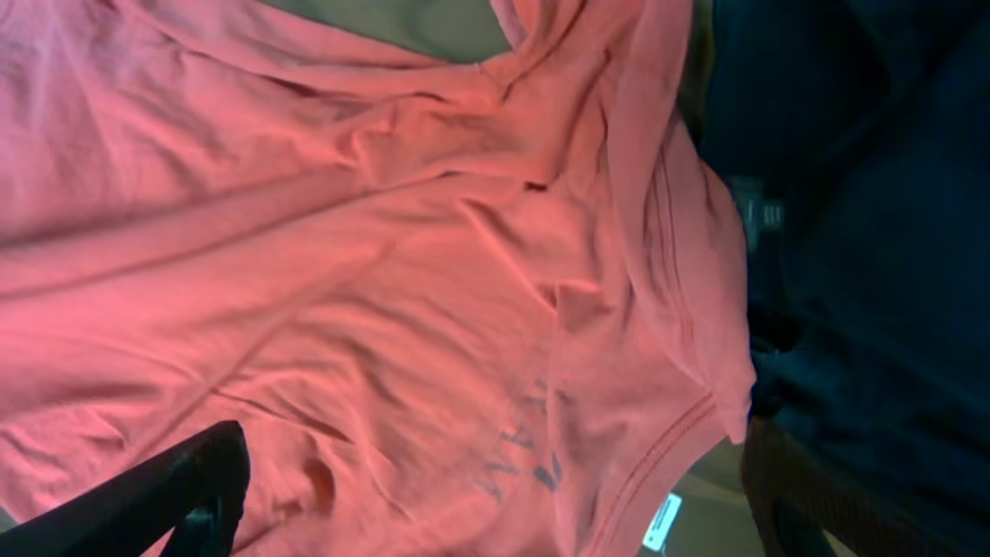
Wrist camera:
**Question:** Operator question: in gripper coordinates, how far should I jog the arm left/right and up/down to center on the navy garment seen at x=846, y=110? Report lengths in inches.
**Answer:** Shift 6.4 in right and 1.8 in up.

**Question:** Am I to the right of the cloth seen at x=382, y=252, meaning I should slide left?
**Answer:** yes

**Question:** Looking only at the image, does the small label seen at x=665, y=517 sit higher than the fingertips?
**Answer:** No.

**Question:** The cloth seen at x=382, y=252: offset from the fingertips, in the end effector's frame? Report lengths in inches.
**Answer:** Shift 2.8 in left, 1.9 in down and 9.0 in forward.

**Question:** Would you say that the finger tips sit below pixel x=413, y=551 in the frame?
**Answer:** No.

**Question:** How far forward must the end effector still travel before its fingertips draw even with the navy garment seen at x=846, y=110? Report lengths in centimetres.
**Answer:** 16.7 cm ahead.

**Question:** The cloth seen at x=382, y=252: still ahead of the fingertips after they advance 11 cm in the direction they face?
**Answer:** yes

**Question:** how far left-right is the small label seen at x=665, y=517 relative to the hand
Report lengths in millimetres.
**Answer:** It's 97 mm right.

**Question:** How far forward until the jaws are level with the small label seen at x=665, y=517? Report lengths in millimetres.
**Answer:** 127 mm more.

